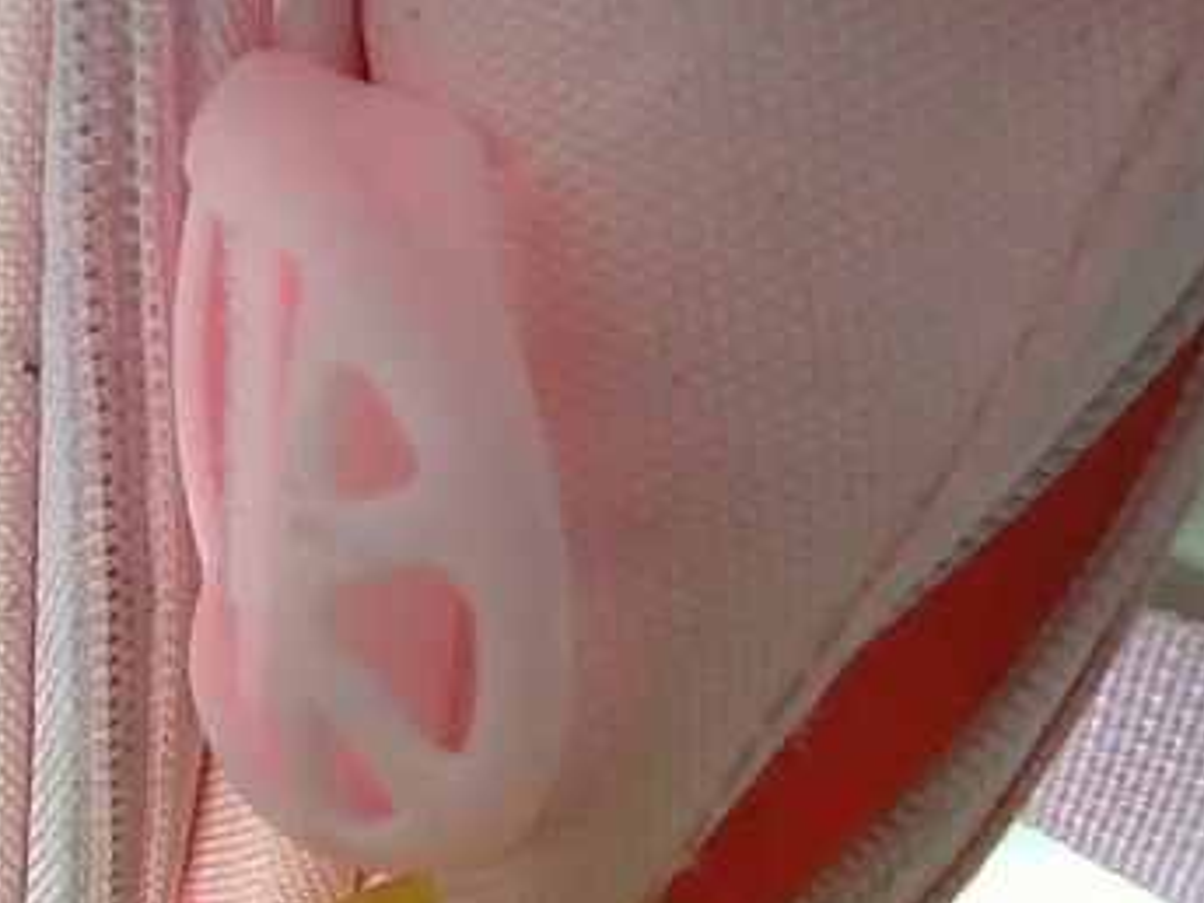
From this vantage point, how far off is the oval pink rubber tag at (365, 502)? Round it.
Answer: 7cm
